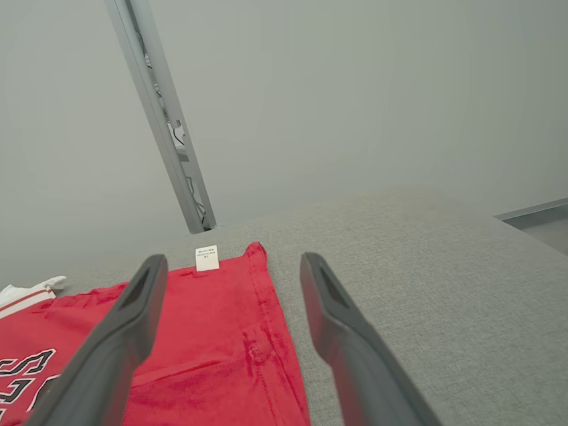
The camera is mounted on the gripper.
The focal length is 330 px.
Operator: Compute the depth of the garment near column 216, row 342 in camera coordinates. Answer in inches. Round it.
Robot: 10 in
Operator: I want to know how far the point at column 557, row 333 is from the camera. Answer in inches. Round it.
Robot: 9 in
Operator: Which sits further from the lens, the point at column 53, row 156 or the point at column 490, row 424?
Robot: the point at column 53, row 156
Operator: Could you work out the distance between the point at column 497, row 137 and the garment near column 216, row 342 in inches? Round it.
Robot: 32 in
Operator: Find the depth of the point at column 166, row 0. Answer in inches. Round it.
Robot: 24 in
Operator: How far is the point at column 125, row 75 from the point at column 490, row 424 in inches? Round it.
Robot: 28 in
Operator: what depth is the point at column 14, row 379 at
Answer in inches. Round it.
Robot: 9 in
